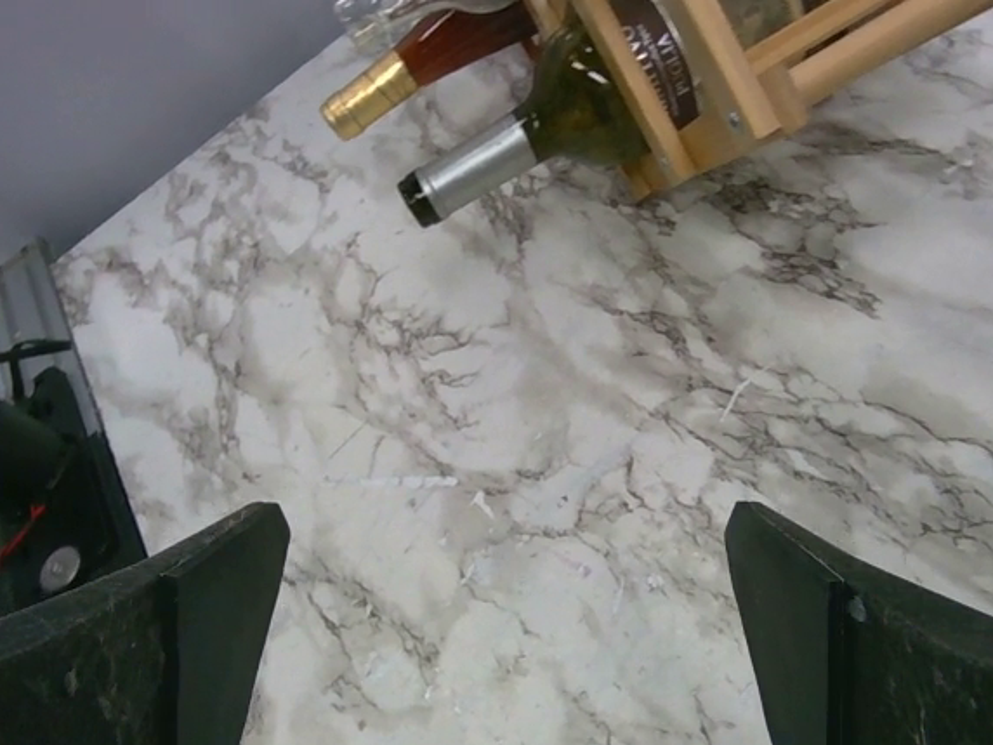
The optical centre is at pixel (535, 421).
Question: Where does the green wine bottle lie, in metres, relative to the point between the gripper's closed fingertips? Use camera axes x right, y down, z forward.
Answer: (0.022, -0.165, 0.218)

